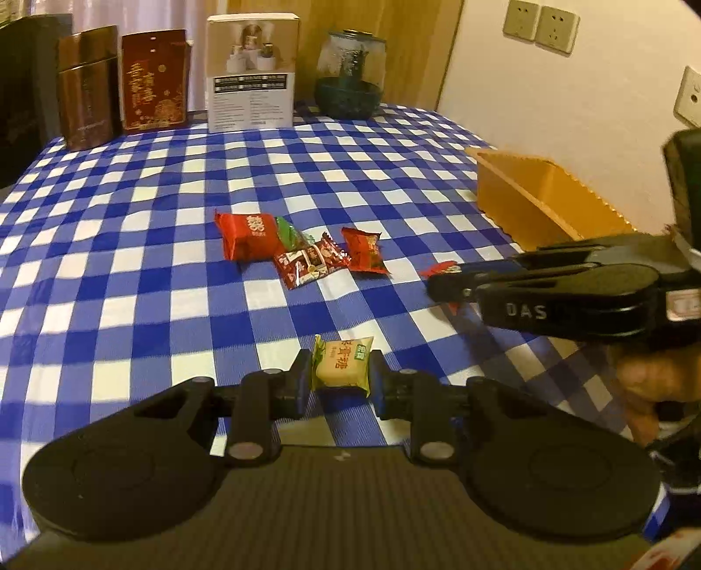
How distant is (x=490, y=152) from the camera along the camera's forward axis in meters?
0.348

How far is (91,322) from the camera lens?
18.0 cm

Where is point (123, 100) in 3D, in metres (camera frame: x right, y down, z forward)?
(-0.338, -0.275, 0.371)

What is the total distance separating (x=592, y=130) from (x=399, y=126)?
360 millimetres

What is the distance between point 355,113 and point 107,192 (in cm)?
42.4

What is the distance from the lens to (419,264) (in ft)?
0.907

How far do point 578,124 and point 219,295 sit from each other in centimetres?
59.3

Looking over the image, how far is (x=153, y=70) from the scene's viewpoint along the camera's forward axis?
36.0 centimetres

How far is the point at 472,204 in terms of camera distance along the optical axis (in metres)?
0.378

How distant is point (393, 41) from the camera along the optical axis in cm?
56.1

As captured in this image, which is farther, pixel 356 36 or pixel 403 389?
pixel 356 36

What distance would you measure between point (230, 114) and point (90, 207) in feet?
0.857

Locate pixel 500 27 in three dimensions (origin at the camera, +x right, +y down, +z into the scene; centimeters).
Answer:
(33.2, -52.0, 47.2)

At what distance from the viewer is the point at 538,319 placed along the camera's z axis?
11.6cm

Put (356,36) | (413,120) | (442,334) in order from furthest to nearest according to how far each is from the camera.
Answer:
1. (413,120)
2. (356,36)
3. (442,334)

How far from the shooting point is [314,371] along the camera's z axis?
0.484ft

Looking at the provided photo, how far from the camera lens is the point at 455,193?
39.2 cm

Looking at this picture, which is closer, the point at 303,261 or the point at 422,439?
the point at 422,439

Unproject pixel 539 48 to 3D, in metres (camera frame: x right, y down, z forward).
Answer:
(0.373, -0.429, 0.413)

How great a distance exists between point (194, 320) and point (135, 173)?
0.255 meters

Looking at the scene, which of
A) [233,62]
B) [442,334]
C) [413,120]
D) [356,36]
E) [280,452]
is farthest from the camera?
[413,120]

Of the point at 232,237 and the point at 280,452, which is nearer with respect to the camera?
the point at 280,452

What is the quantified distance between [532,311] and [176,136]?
500mm
